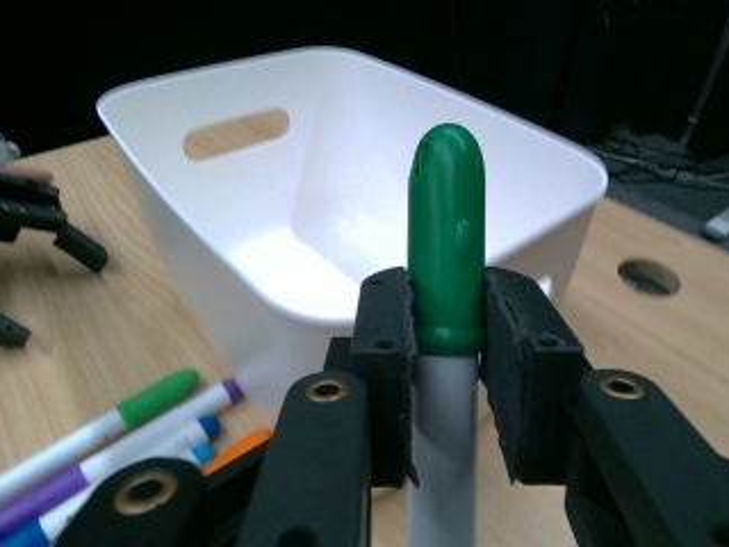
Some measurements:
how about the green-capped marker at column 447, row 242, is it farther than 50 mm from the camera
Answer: Yep.
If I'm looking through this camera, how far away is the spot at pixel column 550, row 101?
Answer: 1581 mm.
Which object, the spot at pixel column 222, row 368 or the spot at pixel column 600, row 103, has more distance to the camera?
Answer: The spot at pixel column 600, row 103.
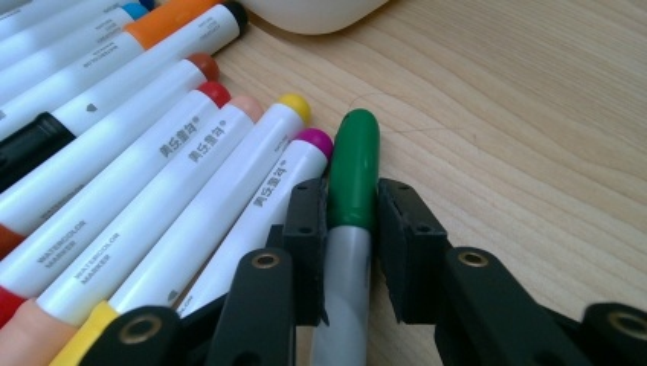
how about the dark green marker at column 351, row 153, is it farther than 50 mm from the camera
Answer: Yep.
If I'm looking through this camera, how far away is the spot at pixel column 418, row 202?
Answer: 81 mm.
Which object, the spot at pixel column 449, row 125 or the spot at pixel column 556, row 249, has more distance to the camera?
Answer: The spot at pixel column 449, row 125.
